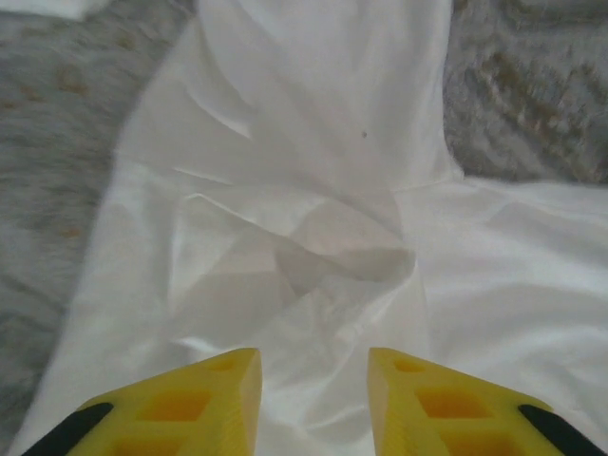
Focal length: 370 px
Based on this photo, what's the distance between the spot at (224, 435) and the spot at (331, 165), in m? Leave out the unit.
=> 0.157
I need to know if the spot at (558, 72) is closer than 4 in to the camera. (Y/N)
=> N
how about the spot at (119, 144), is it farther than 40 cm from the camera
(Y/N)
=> N
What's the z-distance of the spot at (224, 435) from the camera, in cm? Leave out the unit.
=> 6.5
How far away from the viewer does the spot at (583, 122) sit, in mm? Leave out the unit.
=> 240
